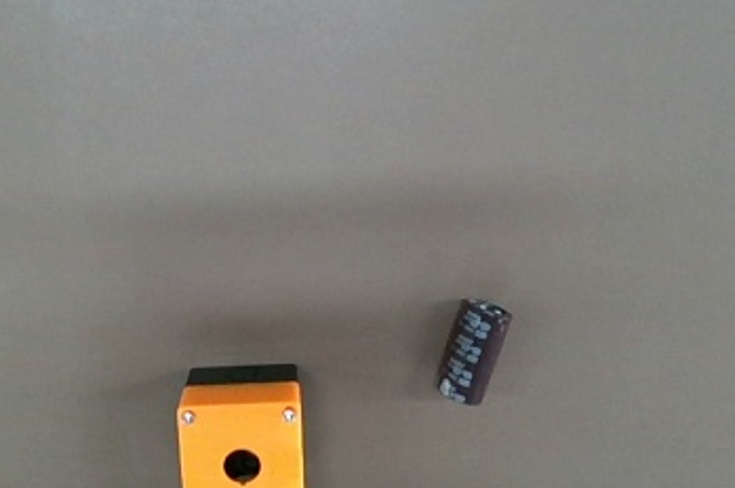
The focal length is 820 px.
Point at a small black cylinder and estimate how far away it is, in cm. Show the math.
Pixel: (472, 348)
Opposite edges: (456, 399), (488, 302)
Size in the image = sqrt((488 - 456)^2 + (399 - 302)^2) = 102 px
Physical size: about 6.5 cm
Distance = focal length * physical size / size in the image = 820 * 6.5 / 102 = 52.3 cm
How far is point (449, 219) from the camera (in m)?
0.517
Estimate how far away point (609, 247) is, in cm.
52.3
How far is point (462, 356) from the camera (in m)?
0.511
